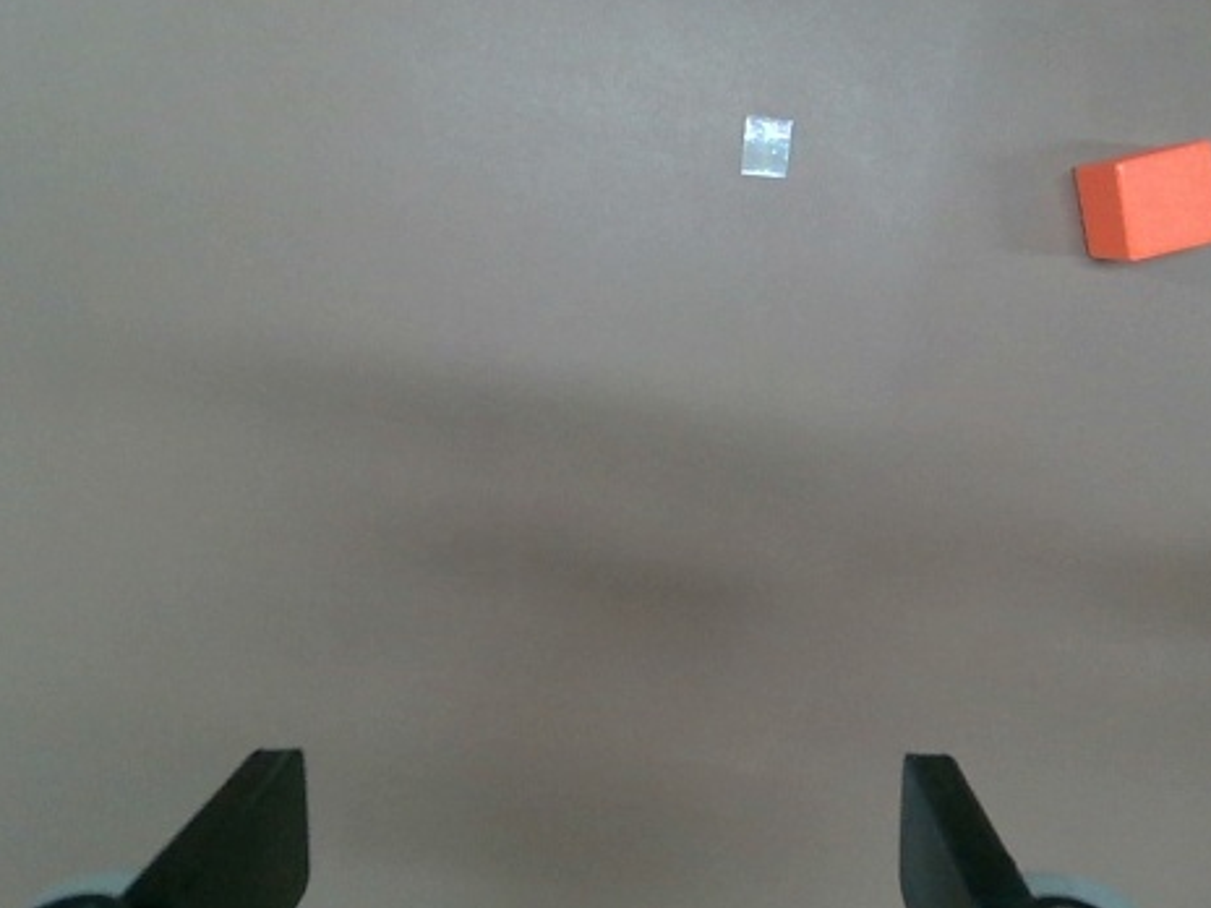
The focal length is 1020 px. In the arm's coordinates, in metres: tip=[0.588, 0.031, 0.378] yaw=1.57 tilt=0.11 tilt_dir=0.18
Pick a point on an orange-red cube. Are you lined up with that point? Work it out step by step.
Orange-red cube: pixel (1152, 202)
Spot straight below the gripper: (637, 374)
Gap right in the picture: about 0.252 m
Gap up in the picture: about 0.086 m
Picture right, in the arm's axes = (cos(yaw), sin(yaw)) = (cos(1.57), sin(1.57)) = (0.001, 1.000)
Picture up, in the arm's axes = (-sin(yaw), cos(yaw)) = (-1.000, 0.001)
Move = gap right * picture right + gap up * picture up = 0.252 * (0.001, 1.000) + 0.086 * (-1.000, 0.001) = (-0.086, 0.252) m
New position = tip + move = (0.588, 0.031) + (-0.086, 0.252) = (0.502, 0.283) m
Distance to move = sqrt((-0.086)^2 + 0.252^2) = 0.266 m
Lined up (within 0.02 m)? 0.266 >= 0.02, so no
